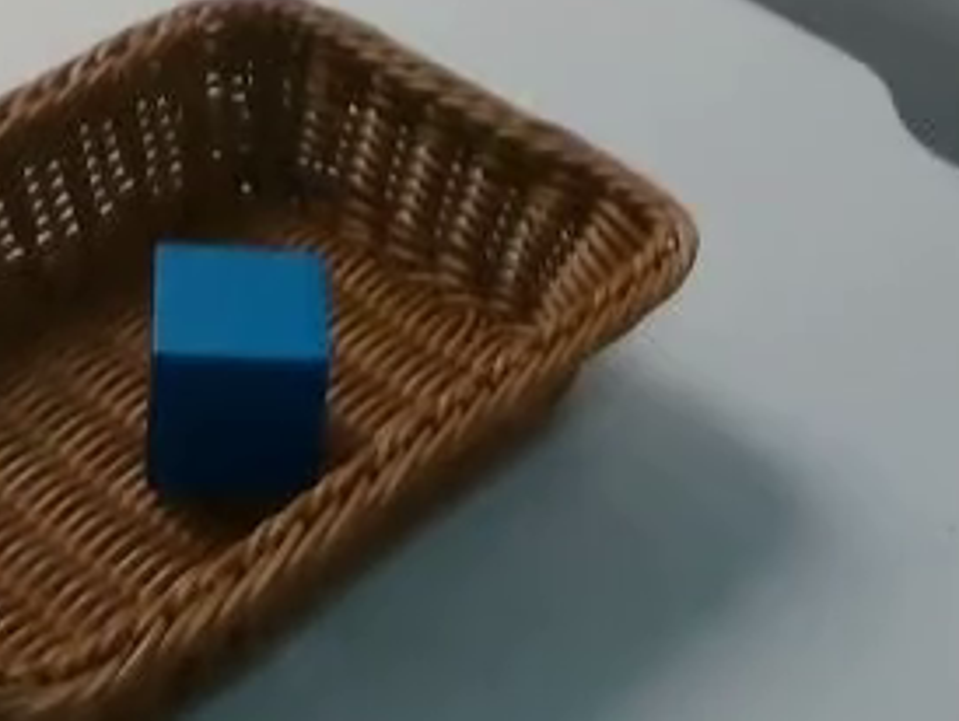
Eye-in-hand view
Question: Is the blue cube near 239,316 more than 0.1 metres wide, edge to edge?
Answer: No

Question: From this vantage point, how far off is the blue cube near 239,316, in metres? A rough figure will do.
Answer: 0.59 metres

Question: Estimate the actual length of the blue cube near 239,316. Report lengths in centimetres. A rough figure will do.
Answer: 7 centimetres

